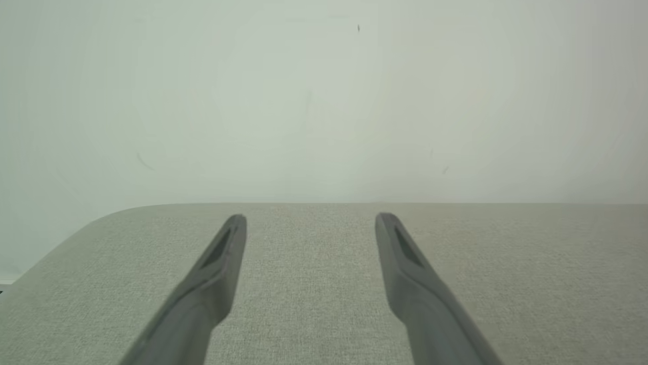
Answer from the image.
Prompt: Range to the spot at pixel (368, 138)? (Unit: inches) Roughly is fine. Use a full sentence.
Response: From the viewpoint of this photo, the spot at pixel (368, 138) is 25 inches away.

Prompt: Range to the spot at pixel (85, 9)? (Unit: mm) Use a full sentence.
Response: The z-distance from the camera to the spot at pixel (85, 9) is 529 millimeters.

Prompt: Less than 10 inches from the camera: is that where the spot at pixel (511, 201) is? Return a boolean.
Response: False

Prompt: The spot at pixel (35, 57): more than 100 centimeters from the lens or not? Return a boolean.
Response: False

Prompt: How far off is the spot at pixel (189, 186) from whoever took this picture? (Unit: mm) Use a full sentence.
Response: Looking through the camera, the spot at pixel (189, 186) is about 638 millimeters away.

